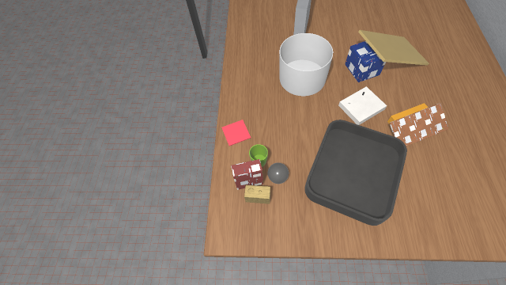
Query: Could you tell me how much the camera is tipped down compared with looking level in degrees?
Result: 61
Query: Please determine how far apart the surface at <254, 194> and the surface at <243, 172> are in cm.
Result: 7
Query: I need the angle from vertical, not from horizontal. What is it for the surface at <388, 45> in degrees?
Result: 64
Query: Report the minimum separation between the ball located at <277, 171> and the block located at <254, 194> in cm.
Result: 2
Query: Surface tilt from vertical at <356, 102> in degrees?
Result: 90
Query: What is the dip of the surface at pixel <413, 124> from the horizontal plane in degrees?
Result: 32
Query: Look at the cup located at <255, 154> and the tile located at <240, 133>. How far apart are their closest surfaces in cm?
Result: 6
